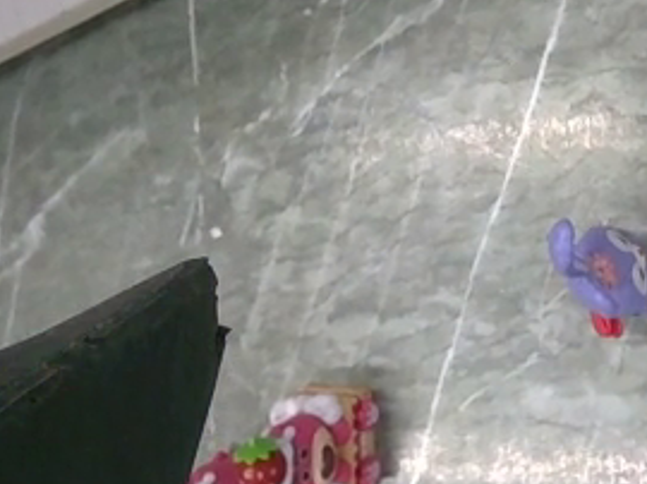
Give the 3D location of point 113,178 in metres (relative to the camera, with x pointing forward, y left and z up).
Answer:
(0.532, 0.109, 0.035)

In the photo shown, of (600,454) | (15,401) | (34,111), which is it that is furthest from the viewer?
(34,111)

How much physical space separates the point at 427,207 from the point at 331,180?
53 millimetres

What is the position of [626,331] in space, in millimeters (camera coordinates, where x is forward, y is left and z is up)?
(393, -129, -39)

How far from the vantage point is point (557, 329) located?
40.9 cm

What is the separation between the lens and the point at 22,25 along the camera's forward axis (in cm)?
47.1

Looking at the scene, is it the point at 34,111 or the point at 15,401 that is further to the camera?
the point at 34,111

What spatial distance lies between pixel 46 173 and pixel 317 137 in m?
0.173

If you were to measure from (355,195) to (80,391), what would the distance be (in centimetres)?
35.1

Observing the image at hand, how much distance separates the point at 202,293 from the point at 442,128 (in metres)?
0.296

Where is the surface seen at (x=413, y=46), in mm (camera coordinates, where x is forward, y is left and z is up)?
(438, -42, 91)

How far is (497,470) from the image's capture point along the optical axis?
1.402 ft

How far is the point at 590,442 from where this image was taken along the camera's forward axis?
404mm

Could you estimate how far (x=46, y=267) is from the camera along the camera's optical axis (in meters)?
0.559

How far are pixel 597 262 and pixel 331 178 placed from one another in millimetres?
161

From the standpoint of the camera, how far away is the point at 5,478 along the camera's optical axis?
0.097 metres

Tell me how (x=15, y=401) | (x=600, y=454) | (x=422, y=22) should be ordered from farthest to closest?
(x=422, y=22) > (x=600, y=454) > (x=15, y=401)

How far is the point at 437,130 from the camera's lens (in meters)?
0.434

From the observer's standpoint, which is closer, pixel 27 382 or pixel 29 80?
pixel 27 382

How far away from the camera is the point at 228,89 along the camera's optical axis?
1.613ft

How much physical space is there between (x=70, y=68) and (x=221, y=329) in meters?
0.171

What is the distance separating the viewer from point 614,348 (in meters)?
0.396

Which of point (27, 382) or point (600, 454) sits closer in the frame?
point (27, 382)
